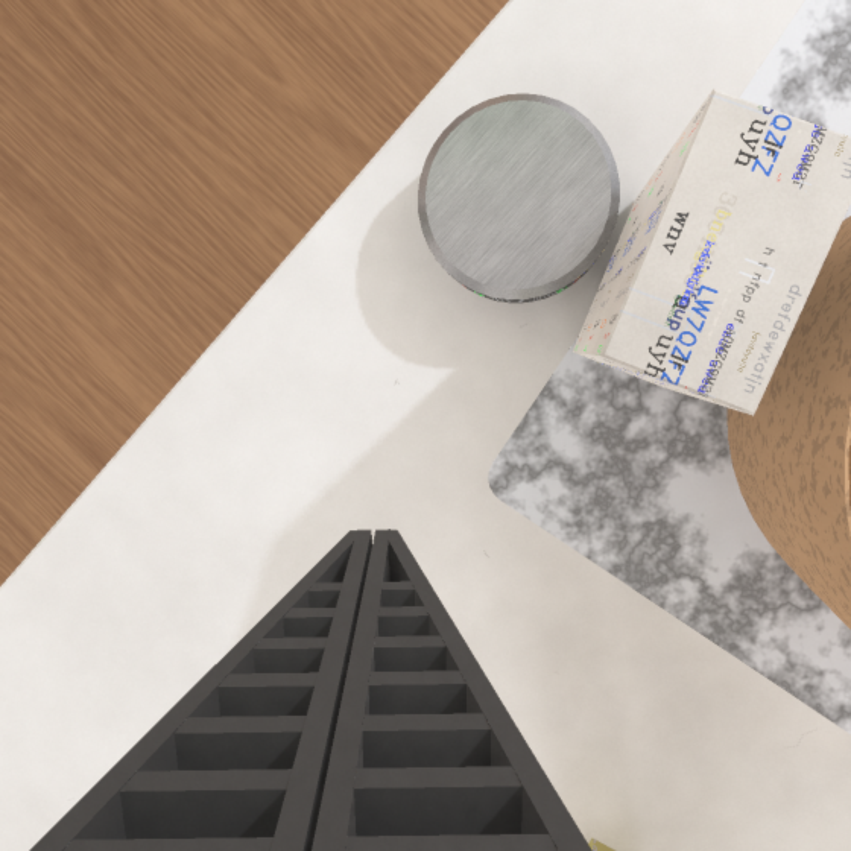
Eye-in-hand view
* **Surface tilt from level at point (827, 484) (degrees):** 90°
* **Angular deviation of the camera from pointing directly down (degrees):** 10°
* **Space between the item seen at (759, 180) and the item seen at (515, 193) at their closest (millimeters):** 5 mm
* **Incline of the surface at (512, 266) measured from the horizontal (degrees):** 0°
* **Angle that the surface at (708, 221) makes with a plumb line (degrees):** 90°
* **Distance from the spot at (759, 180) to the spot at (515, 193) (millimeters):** 135 mm
